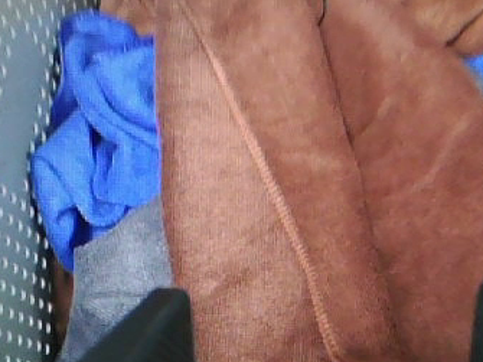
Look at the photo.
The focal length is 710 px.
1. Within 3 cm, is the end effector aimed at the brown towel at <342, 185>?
no
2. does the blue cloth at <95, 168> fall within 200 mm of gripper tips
no
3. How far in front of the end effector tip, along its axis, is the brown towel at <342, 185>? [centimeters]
19.6 cm or so.
